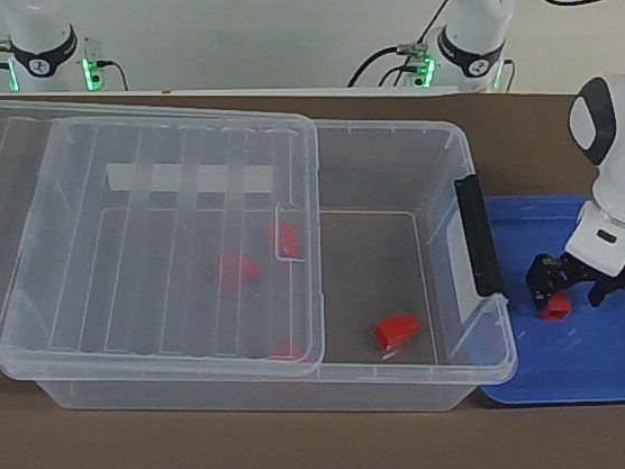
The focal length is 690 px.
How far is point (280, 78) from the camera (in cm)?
204.9
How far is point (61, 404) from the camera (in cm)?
90.1
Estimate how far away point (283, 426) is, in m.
0.90
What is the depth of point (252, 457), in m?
0.87
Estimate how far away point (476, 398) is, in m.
0.91
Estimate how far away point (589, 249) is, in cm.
78.4
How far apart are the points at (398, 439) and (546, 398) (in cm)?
20.1
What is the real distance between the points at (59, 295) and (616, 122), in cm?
65.8
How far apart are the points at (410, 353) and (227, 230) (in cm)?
31.8
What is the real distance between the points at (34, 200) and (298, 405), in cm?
43.4
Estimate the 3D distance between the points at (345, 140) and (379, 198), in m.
0.14
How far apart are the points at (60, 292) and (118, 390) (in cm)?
18.8
